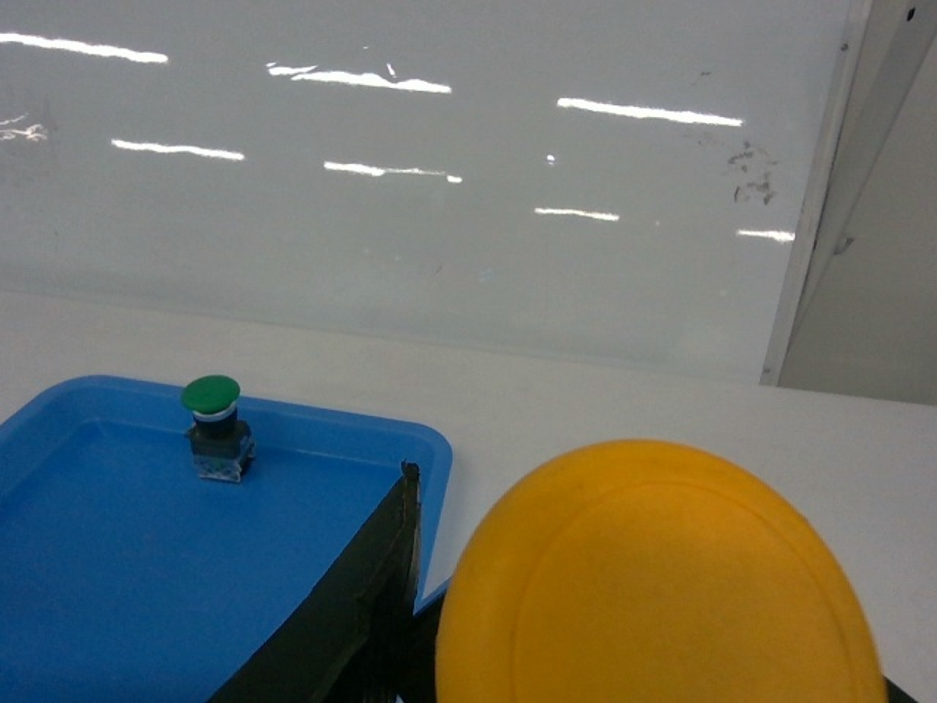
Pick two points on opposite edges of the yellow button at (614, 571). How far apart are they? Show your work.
Actual size ≈ 4.4 cm
Edge pixels: (456, 571), (841, 571)
Size in the image = 841 - 456 = 385 px
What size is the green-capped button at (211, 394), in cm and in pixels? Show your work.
Actual size ≈ 3.8 cm
Edge pixels: (182, 394), (239, 394)
Size in the image = 239 - 182 = 57 px
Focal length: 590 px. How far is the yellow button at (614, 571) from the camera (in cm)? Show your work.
Distance from the camera = focal length · actual size / size in the image = 590 · 4.4 / 385 = 6.7 cm
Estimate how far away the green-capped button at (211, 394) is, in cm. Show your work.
Distance from the camera = focal length · actual size / size in the image = 590 · 3.8 / 57 = 39.3 cm
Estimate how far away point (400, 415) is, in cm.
52.0
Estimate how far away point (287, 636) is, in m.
0.066
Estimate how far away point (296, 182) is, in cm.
61.0
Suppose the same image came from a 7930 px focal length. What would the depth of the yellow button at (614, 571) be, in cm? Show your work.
Distance from the camera = focal length · actual size / size in the image = 7930 · 4.4 / 385 = 90.6 cm
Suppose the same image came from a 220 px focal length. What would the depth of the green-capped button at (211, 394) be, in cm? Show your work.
Distance from the camera = focal length · actual size / size in the image = 220 · 3.8 / 57 = 14.7 cm
